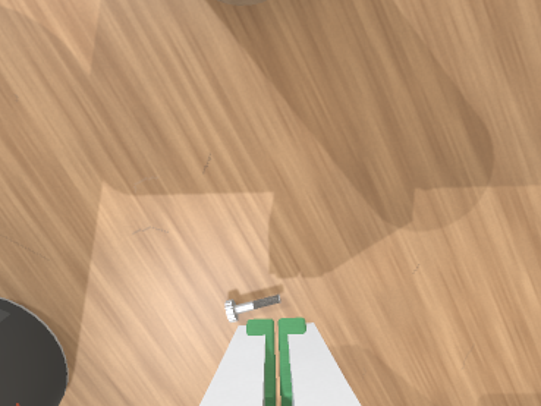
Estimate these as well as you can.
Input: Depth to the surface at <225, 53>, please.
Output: 11.6 centimeters
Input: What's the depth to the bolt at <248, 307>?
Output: 12.8 centimeters
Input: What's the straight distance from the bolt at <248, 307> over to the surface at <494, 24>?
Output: 10.9 centimeters
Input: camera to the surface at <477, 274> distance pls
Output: 13.1 centimeters
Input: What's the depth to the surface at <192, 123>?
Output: 12.1 centimeters
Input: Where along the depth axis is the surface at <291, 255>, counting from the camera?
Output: 13.0 centimeters
